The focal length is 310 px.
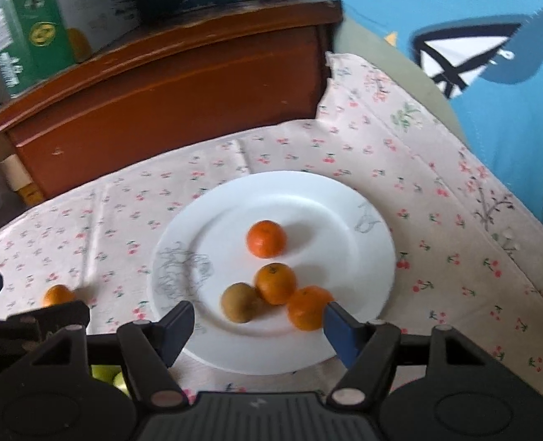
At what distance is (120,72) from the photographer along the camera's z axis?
292 millimetres

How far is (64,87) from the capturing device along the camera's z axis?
0.909 feet

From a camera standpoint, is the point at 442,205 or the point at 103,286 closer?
the point at 442,205

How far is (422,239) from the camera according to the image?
253mm

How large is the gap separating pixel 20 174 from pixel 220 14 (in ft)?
1.557

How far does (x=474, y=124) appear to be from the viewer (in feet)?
0.573

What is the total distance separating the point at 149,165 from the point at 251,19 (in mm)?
228

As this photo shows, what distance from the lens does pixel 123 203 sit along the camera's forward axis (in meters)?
0.344

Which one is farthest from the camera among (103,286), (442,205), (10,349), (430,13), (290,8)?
(290,8)

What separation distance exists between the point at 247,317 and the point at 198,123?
27.3 cm

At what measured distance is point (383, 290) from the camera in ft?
0.690

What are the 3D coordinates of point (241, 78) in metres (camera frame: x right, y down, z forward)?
(-0.036, -0.177, 0.354)

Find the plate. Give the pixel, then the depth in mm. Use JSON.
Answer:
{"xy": [344, 205], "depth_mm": 279}

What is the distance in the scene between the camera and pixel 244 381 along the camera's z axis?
0.188 m

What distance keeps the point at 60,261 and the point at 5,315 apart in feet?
0.334

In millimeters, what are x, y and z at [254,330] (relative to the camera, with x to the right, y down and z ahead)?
(-12, 79, 213)

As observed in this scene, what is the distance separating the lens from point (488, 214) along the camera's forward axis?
186 millimetres

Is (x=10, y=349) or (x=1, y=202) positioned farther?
(x=1, y=202)
